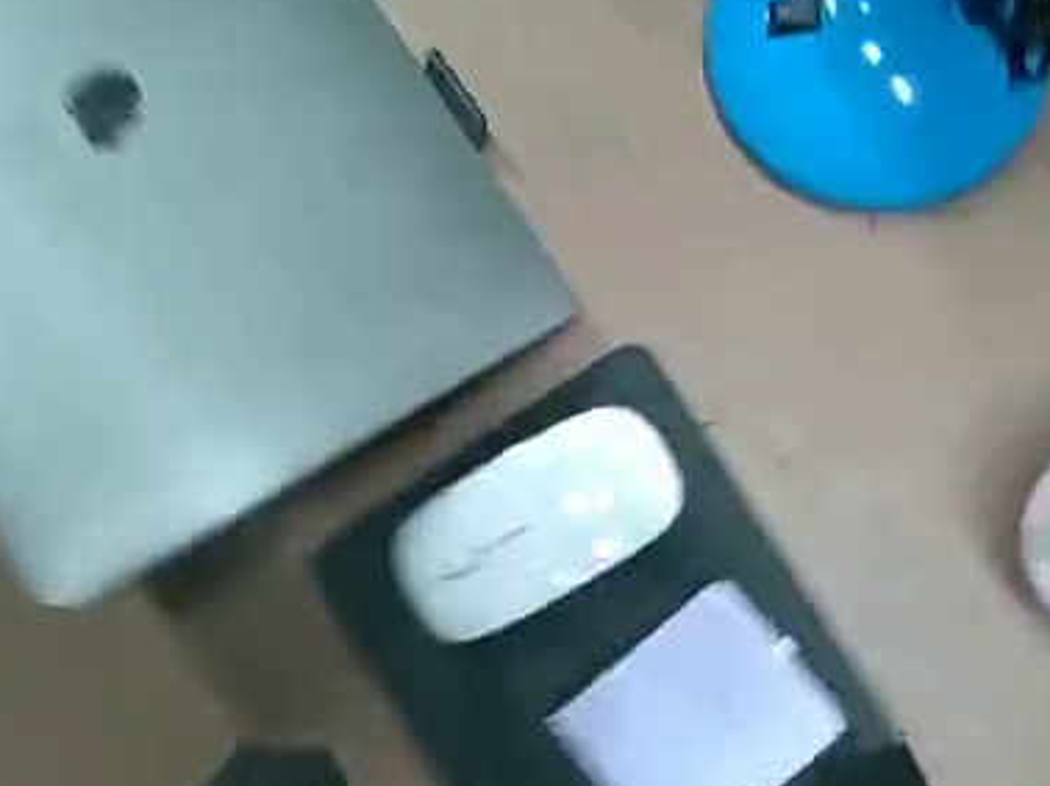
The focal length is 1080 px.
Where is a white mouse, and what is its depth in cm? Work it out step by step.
Location: (534, 515)
Endpoints: (406, 600), (666, 444)
Apparent size = √((666 - 406)² + (600 - 444)²) = 303 px
Actual size ≈ 11.2 cm
Distance = focal length · actual size / apparent size = 1080 · 11.2 / 303 = 39.9 cm
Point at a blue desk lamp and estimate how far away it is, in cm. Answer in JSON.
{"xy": [873, 34], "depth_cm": 41.7}
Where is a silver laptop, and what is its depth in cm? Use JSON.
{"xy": [109, 176], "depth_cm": 37.2}
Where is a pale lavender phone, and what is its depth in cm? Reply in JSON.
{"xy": [698, 717], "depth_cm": 40.0}
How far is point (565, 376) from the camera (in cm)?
42.3
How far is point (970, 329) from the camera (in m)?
0.42
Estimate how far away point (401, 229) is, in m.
0.39
